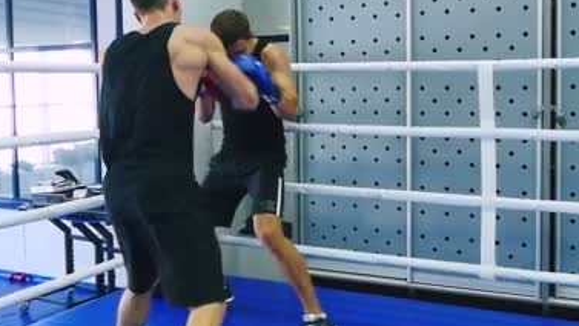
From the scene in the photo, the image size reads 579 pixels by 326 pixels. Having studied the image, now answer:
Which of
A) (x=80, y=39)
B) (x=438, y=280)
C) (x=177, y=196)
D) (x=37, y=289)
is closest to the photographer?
(x=177, y=196)

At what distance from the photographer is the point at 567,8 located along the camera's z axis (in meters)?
2.47

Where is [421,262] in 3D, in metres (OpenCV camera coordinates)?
(0.49, 0.37, 2.37)

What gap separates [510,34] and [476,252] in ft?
3.09

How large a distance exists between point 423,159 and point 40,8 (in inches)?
156

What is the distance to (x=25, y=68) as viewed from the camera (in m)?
2.29

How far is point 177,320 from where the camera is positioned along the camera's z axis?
2720 millimetres

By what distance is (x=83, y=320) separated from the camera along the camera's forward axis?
273cm

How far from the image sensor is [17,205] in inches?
215

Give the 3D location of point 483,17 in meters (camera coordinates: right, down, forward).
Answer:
(0.81, -0.61, 2.61)

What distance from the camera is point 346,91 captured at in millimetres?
2973

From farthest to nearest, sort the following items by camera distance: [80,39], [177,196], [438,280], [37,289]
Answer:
1. [80,39]
2. [438,280]
3. [37,289]
4. [177,196]

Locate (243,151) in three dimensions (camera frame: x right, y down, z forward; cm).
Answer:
(-18, -5, 250)

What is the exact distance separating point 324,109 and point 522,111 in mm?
920

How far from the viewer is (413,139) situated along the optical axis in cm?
283

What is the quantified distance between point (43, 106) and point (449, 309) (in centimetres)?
410

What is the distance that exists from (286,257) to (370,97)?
0.91 m

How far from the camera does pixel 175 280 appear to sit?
1.77 meters

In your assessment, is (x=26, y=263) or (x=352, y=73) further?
(x=26, y=263)

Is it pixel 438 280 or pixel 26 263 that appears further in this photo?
pixel 26 263

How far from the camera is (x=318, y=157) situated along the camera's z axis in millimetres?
3093

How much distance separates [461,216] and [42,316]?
304 centimetres

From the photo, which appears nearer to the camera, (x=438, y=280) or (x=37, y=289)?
(x=37, y=289)
